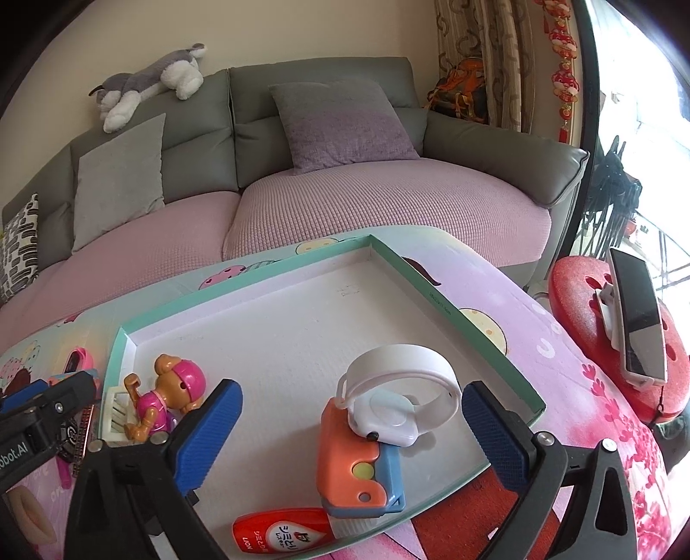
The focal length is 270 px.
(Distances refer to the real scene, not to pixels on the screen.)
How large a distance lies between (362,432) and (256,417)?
0.281 ft

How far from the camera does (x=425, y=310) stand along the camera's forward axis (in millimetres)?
222

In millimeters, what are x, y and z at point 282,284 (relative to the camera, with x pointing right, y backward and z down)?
(-68, -262, -20)

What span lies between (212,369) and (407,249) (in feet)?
0.814

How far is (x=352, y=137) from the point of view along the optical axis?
67.5cm

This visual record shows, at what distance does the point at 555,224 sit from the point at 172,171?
1230 millimetres

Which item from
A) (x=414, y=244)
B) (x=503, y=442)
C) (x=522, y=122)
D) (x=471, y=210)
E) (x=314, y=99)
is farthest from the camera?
(x=522, y=122)

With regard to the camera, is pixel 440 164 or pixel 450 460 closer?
pixel 450 460

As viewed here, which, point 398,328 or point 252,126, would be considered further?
point 252,126

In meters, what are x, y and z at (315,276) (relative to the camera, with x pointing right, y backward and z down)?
(-0.035, -0.272, -0.029)

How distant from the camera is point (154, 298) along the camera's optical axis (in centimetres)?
28.1

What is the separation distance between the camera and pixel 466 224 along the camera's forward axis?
47.1cm

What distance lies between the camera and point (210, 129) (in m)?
0.708

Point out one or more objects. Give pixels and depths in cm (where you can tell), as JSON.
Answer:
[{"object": "toy pup", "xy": [173, 388], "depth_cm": 14.6}, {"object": "white watch", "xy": [397, 401], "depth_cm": 13.1}, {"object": "red stool", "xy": [582, 293]}, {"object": "orange-and-blue case", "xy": [354, 465], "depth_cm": 11.1}, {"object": "phone", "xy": [638, 319]}, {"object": "red tube", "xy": [280, 534]}]

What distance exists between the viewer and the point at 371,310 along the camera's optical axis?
0.764 feet

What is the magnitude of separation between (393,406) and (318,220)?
14.36 inches

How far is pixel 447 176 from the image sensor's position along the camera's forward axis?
0.585 m

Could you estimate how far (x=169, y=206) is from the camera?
628mm
